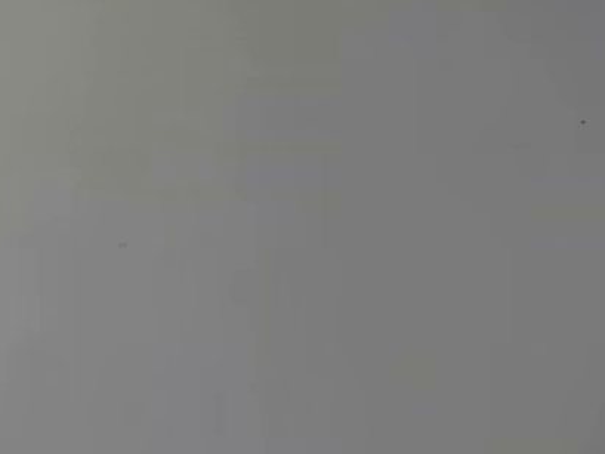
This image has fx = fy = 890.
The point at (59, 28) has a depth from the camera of 59.8 cm.
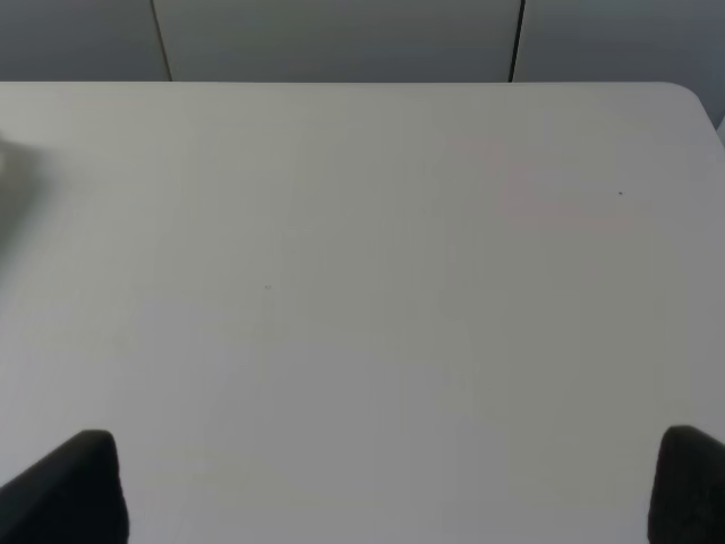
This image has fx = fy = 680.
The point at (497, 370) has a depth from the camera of 43.0 cm.
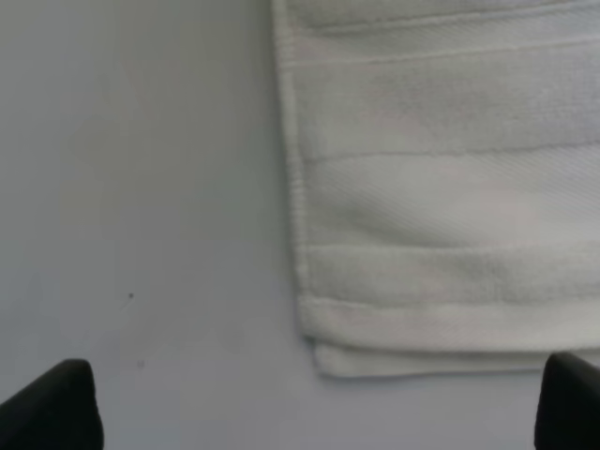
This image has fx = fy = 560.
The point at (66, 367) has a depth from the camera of 10.8 cm.
